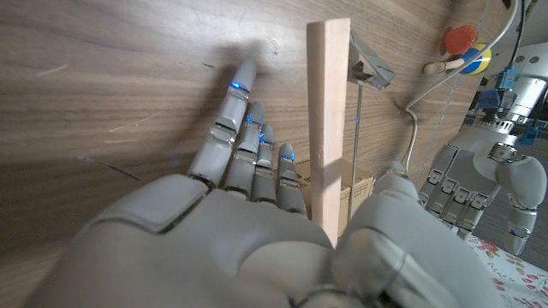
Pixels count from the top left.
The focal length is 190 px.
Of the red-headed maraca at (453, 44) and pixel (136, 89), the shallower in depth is pixel (136, 89).
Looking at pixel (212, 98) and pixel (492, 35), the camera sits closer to pixel (212, 98).
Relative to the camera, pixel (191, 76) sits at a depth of 14.6 centimeters.
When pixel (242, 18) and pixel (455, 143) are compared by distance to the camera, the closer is pixel (242, 18).
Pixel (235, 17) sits 14.9 centimeters from the camera.
